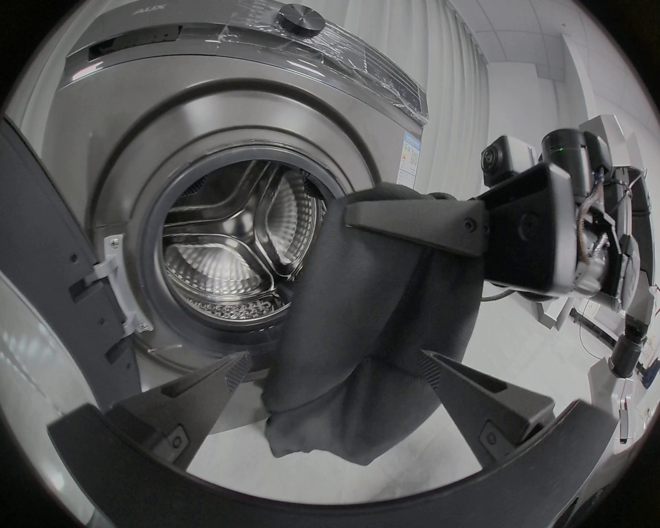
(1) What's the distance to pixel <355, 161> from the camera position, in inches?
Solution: 9.7 in
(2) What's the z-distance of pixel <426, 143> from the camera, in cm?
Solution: 89.2 cm
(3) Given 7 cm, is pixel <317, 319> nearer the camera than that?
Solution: nope
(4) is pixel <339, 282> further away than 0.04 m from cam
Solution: yep
